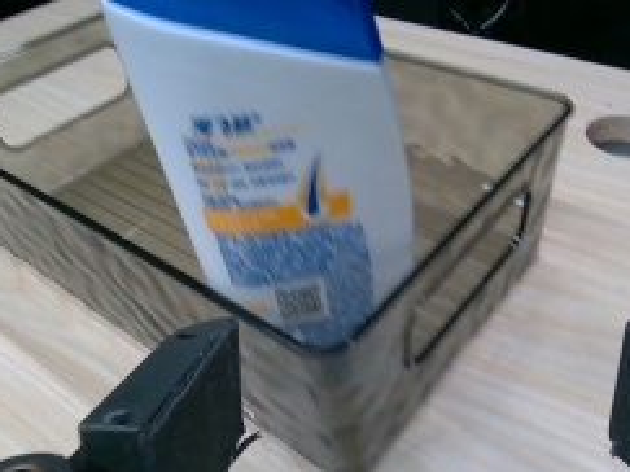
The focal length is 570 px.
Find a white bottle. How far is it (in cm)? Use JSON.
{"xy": [257, 73], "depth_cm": 11.0}
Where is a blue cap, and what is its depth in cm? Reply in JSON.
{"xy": [330, 27], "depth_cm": 11.0}
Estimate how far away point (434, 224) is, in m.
0.288
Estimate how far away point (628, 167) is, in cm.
31.7
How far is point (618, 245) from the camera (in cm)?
27.4
